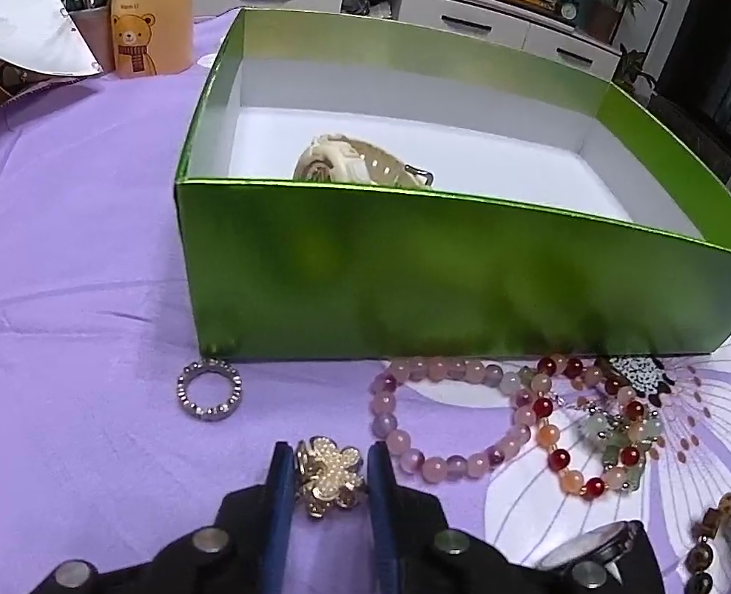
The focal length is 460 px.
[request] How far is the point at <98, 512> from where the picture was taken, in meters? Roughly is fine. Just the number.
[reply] 0.11
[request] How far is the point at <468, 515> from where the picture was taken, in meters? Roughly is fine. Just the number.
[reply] 0.13
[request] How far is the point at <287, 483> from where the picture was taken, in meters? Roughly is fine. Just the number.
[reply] 0.10
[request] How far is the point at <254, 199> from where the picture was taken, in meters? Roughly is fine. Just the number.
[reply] 0.11
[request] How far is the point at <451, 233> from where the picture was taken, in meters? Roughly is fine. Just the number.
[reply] 0.12
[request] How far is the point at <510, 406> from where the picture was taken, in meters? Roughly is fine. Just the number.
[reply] 0.16
